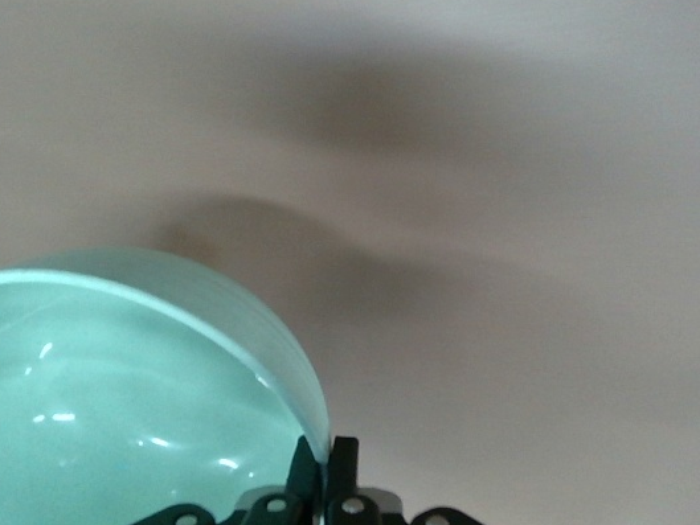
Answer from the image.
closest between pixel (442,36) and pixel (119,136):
pixel (442,36)
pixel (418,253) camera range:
0.242 meters
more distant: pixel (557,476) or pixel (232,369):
pixel (557,476)
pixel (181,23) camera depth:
0.214 meters
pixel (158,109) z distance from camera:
0.230 meters
